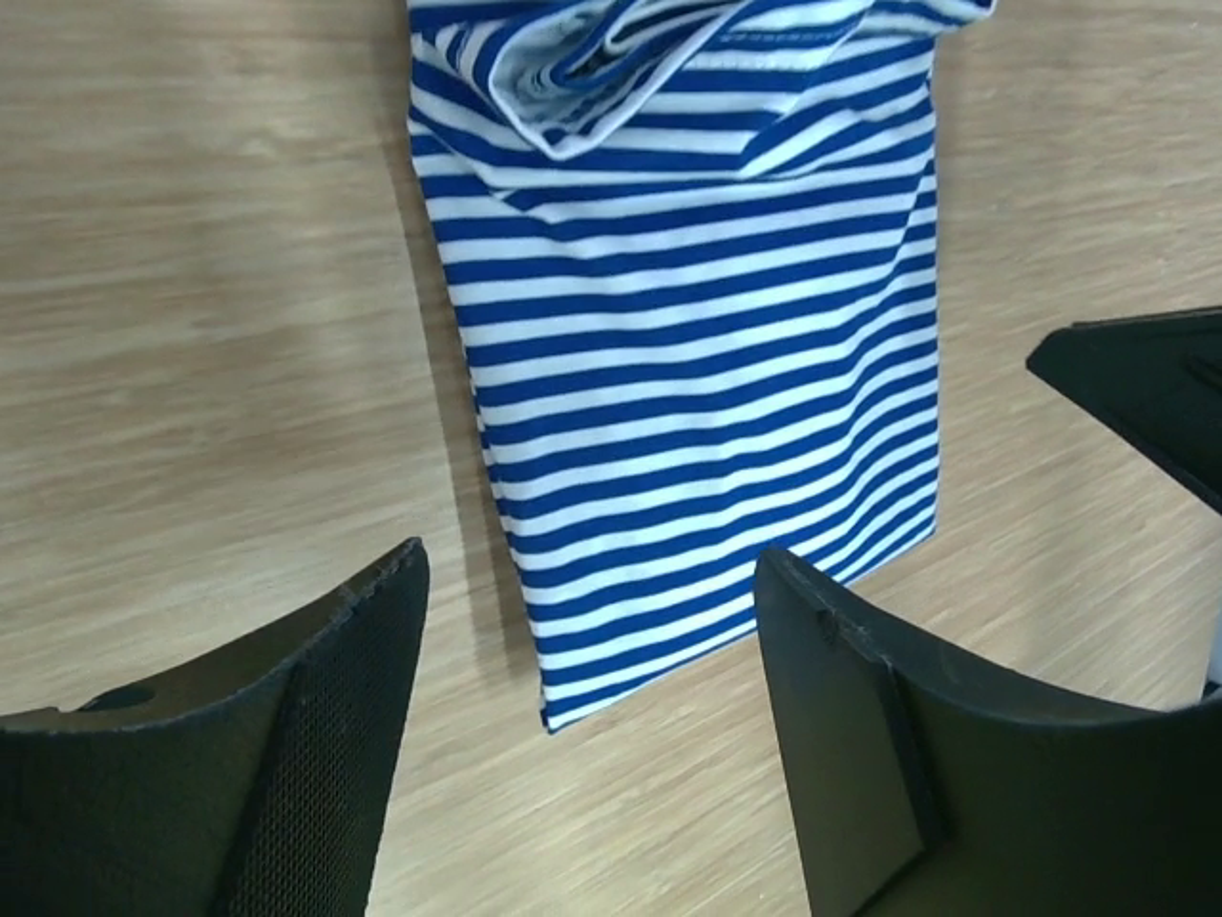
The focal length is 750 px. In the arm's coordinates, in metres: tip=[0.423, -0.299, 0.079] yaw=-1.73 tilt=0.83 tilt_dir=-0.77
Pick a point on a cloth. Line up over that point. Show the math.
Cloth: at (680, 191)
Going straight down, the gripper lands at: (498, 500)
Error right in the picture ≈ 0.045 m
Error up in the picture ≈ 0.074 m
Picture right, in the arm's axes = (cos(yaw), sin(yaw)) = (cos(-1.73), sin(-1.73)) = (-0.159, -0.987)
Picture up, in the arm's axes = (-sin(yaw), cos(yaw)) = (0.987, -0.159)
Move = error right · picture right + error up · picture up = 0.045 · (-0.159, -0.987) + 0.074 · (0.987, -0.159) = (0.066, -0.056) m
New position = tip + move = (0.423, -0.299) + (0.066, -0.056) = (0.489, -0.355) m
Distance to move = √(0.066² + (-0.056)²) = 0.087 m
Lined up before the move (within 0.02 m)? 0.087 ≥ 0.02, so no
